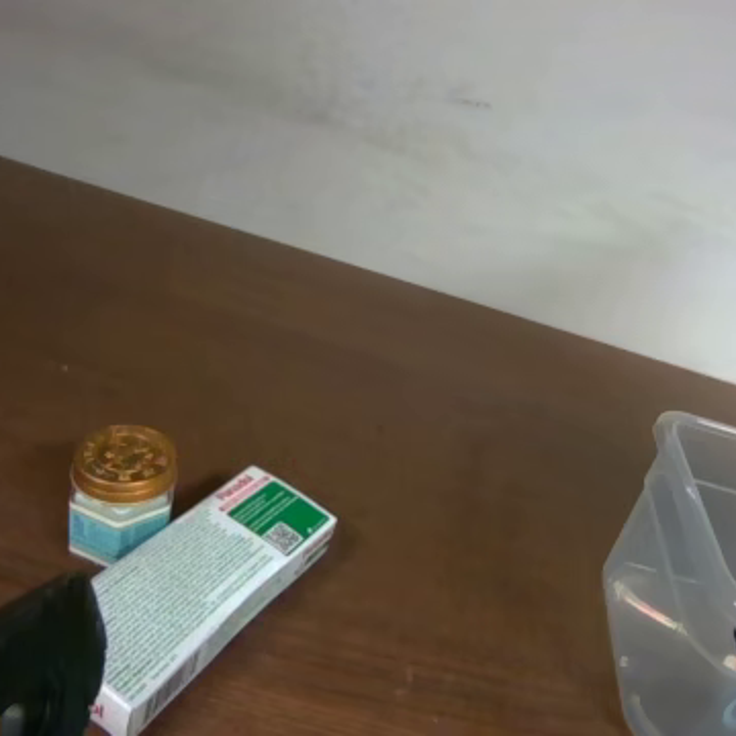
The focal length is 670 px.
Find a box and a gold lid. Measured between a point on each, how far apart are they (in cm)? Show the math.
Box: pixel (185, 591), depth ≈ 24.8 cm
Gold lid: pixel (125, 458), depth ≈ 26.7 cm
Difference across the image ≈ 5.6 cm
Depth difference = 26.7 - 24.8 = 1.9 cm
Straight-line distance = √(difference across the image² + depth difference²) = √(5.6² + 1.9²) = 5.9 cm
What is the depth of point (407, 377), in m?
0.488
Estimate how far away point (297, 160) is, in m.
0.600
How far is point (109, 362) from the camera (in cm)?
40.2
